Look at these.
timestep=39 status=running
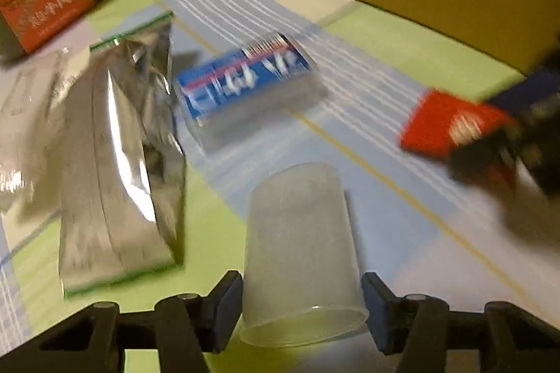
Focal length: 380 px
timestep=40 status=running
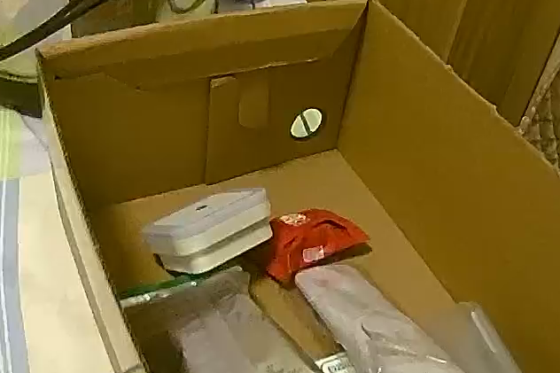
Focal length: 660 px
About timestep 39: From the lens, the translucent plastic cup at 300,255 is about 14.4 cm away.
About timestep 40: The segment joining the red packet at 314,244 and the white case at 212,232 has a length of 7.5 cm.
